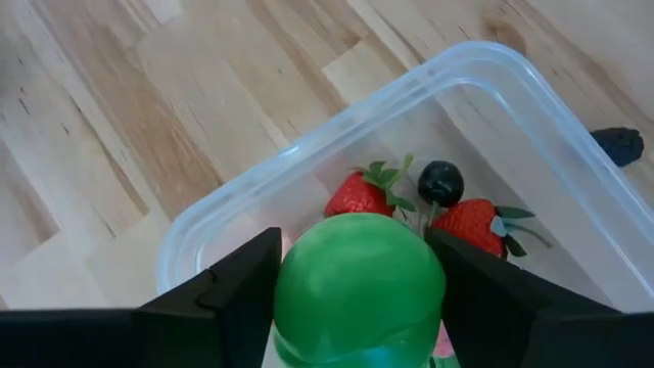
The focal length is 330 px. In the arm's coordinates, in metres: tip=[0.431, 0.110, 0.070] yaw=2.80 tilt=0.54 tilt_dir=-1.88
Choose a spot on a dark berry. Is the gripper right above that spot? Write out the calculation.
Dark berry: at (439, 182)
Going straight down, the gripper lands at: (360, 244)
Gap right in the image ≈ 0.046 m
Gap up in the image ≈ 0.032 m
Image right, in the arm's axes = (cos(yaw), sin(yaw)) = (cos(2.80), sin(2.80)) = (-0.942, 0.335)
Image up, in the arm's axes = (-sin(yaw), cos(yaw)) = (-0.335, -0.942)
Move = gap right × image right + gap up × image up = 0.046 × (-0.942, 0.335) + 0.032 × (-0.335, -0.942) = (-0.054, -0.015) m
Target = tip + move = (0.431, 0.110) + (-0.054, -0.015) = (0.377, 0.095) m
Distance to move = √((-0.054)² + (-0.015)²) = 0.056 m
Lined up (within 0.02 m)? 0.056 ≥ 0.02, so no
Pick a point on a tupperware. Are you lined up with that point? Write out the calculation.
Tupperware: at (511, 63)
Going straight down, the gripper lands at: (360, 244)
Gap right in the image ≈ 0.102 m
Gap up in the image ≈ 0.111 m
Image right, in the arm's axes = (cos(yaw), sin(yaw)) = (cos(2.80), sin(2.80)) = (-0.942, 0.335)
Image up, in the arm's axes = (-sin(yaw), cos(yaw)) = (-0.335, -0.942)
Move = gap right × image right + gap up × image up = 0.102 × (-0.942, 0.335) + 0.111 × (-0.335, -0.942) = (-0.133, -0.070) m
Target = tip + move = (0.431, 0.110) + (-0.133, -0.070) = (0.298, 0.040) m
Distance to move = √((-0.133)² + (-0.070)²) = 0.150 m
Lined up (within 0.02 m)? 0.150 ≥ 0.02, so no
